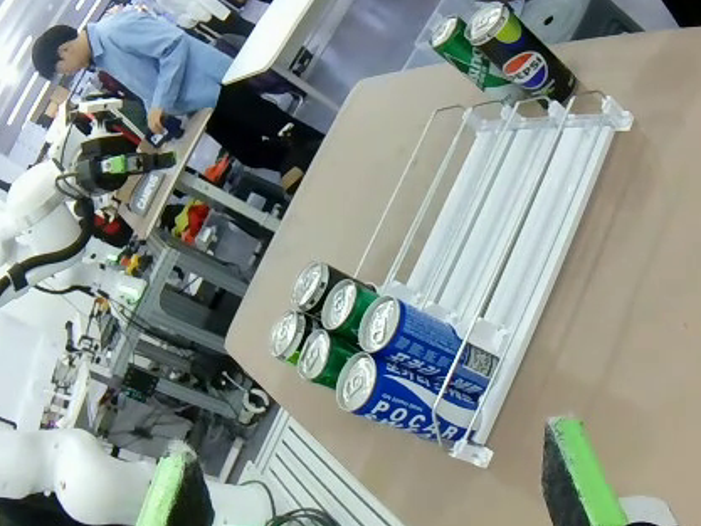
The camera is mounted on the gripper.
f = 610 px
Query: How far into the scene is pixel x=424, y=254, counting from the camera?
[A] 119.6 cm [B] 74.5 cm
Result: [B] 74.5 cm
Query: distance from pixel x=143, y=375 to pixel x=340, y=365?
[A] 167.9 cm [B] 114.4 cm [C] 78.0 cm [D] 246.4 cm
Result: [D] 246.4 cm
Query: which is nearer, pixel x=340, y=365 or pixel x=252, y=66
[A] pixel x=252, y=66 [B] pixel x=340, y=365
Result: [B] pixel x=340, y=365
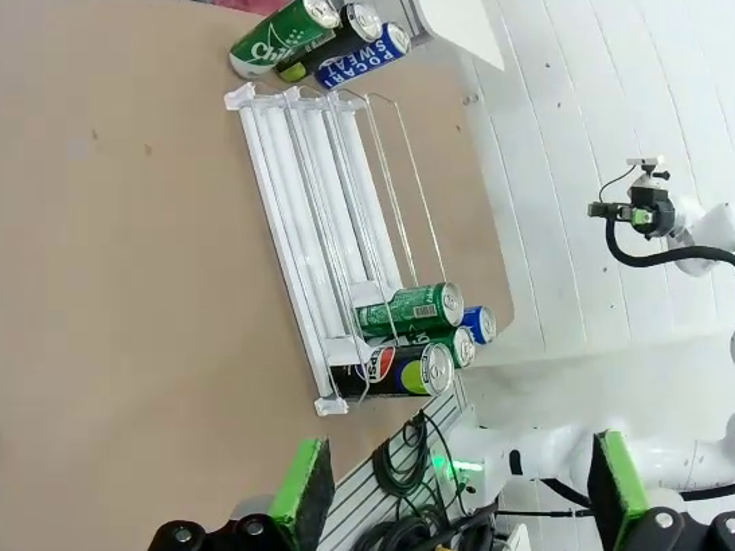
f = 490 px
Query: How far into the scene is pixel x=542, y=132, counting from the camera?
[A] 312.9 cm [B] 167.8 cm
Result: [B] 167.8 cm
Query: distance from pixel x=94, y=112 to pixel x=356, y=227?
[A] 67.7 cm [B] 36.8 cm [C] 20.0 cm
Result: [B] 36.8 cm
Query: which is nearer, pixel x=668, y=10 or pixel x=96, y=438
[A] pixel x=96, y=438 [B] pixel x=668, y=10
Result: [A] pixel x=96, y=438
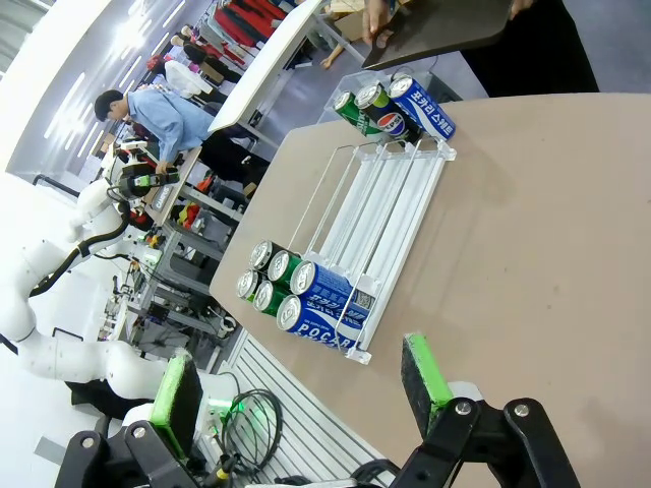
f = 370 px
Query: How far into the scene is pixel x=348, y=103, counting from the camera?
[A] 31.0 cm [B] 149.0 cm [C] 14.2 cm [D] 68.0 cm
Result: [D] 68.0 cm
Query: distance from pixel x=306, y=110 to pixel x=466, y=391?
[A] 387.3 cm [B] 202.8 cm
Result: [A] 387.3 cm
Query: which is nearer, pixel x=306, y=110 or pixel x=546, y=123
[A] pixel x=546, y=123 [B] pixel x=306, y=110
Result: [A] pixel x=546, y=123
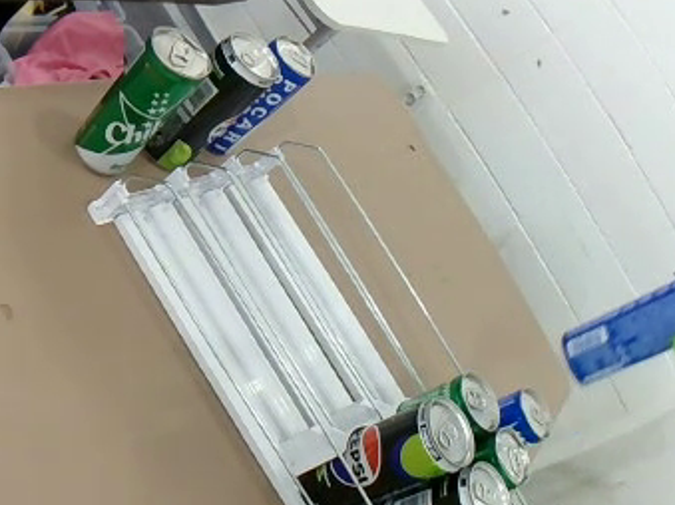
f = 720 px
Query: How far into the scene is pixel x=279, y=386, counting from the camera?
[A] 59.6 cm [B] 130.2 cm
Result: [A] 59.6 cm
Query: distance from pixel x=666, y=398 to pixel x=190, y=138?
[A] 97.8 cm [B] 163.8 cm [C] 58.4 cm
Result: [B] 163.8 cm
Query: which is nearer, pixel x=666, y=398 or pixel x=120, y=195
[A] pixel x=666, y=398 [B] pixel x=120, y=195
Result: [B] pixel x=120, y=195
